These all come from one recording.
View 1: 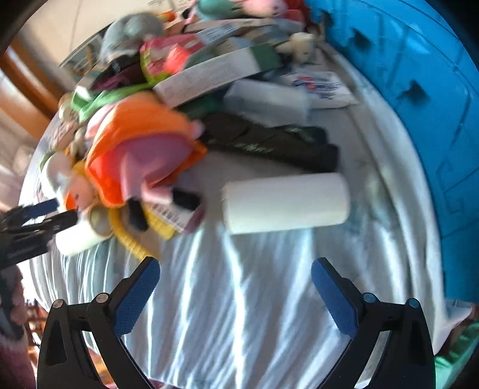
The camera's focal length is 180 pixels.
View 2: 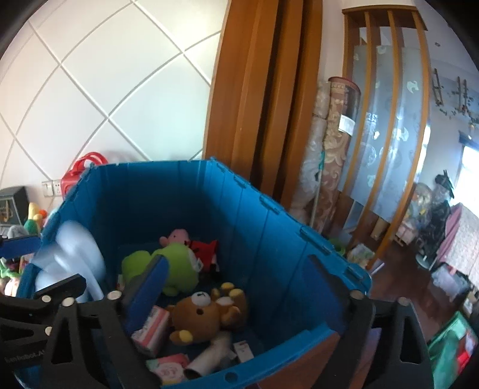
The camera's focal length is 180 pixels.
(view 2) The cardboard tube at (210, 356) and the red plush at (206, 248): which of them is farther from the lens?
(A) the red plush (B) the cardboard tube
(A)
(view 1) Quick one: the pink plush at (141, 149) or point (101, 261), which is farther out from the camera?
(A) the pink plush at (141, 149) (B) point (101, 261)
(B)
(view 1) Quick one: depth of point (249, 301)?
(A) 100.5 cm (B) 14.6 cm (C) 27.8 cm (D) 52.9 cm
(B)
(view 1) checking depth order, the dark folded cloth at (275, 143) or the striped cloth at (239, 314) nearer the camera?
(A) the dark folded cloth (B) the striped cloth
(B)
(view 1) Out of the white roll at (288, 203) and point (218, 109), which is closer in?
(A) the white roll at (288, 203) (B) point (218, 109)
(A)
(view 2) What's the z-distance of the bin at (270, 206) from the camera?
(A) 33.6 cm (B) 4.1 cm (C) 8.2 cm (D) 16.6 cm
(A)
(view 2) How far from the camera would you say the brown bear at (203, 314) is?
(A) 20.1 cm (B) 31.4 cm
(B)
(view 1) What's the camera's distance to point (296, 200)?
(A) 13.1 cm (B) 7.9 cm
(A)
